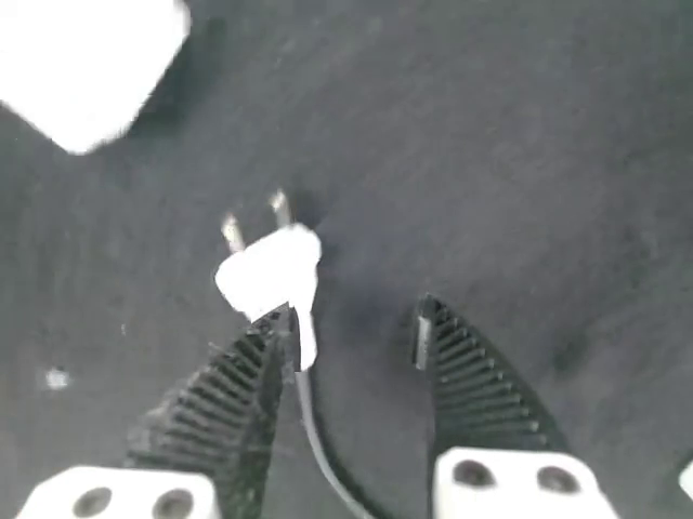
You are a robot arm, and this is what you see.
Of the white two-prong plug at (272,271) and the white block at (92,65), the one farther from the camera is the white two-prong plug.
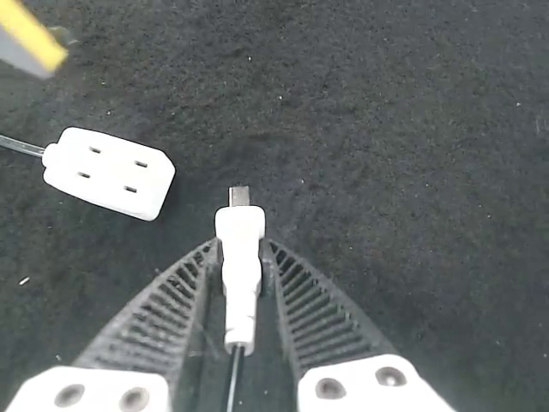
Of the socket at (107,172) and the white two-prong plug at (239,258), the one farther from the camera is the socket.
